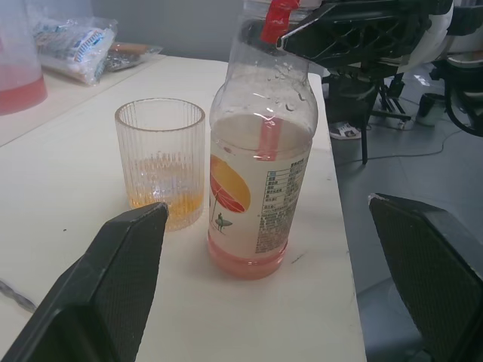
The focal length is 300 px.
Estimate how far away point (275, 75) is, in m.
0.157
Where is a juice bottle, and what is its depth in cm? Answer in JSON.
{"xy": [257, 181], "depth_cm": 17.9}
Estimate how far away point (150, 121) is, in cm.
25.3
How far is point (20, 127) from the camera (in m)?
0.393
